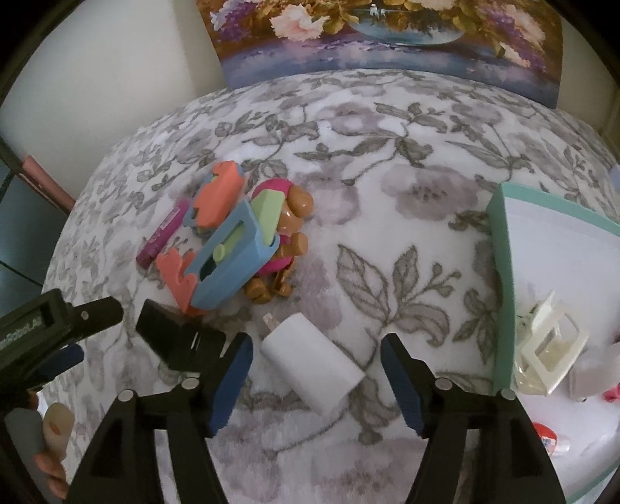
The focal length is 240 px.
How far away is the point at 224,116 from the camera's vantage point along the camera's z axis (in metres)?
0.272

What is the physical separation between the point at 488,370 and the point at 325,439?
4.09 inches

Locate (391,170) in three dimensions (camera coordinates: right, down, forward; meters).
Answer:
(0.060, -0.081, 0.168)

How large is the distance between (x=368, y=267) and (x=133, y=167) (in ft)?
1.411

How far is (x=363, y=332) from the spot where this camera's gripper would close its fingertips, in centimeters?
2.7

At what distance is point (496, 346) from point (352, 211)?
0.431 ft

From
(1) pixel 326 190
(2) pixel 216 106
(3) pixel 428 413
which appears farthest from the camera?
(2) pixel 216 106

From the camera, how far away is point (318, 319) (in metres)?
0.140

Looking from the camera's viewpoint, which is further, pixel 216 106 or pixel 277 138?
pixel 216 106

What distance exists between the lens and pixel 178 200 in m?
0.211

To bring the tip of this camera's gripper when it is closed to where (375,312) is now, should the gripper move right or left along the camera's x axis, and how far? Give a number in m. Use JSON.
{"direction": "right", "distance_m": 0.034}

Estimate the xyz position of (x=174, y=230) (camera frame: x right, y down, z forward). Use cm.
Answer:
(-13.4, -4.1, 19.9)

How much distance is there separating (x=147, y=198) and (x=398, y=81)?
1.180 feet

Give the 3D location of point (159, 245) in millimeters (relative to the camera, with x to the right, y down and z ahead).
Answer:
(-148, -26, 191)

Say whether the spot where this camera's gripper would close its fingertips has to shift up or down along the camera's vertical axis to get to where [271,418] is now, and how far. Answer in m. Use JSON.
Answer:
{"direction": "down", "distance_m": 0.051}

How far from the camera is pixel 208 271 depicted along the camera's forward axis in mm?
134

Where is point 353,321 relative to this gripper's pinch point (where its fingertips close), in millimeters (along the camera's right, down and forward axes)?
(22, -8, 5)

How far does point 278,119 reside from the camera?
0.755 feet

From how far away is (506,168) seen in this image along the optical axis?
14.6 cm

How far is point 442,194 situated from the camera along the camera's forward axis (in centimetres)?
15.1

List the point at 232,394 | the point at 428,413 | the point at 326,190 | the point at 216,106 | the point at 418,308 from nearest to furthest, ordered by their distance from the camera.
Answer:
the point at 428,413 → the point at 232,394 → the point at 418,308 → the point at 326,190 → the point at 216,106

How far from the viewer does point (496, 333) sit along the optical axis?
0.111 meters

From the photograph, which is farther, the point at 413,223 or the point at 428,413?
the point at 413,223

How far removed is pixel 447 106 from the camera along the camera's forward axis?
18.9 cm

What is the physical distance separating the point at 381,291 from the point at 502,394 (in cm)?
9.0

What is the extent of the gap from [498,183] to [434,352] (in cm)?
14.8

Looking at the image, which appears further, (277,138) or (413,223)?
(277,138)
